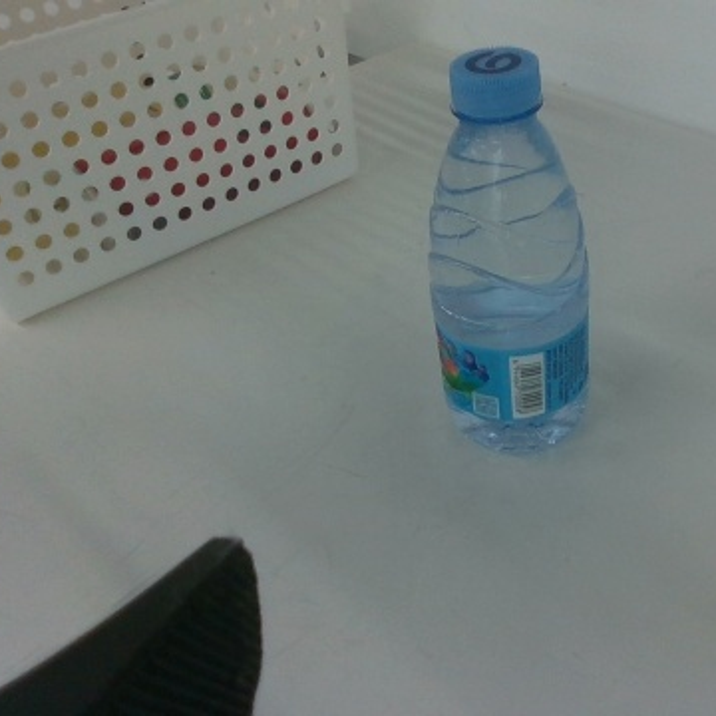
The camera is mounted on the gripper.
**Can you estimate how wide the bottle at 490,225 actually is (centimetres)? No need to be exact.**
6 centimetres.

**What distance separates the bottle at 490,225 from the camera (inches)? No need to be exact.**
12 inches.

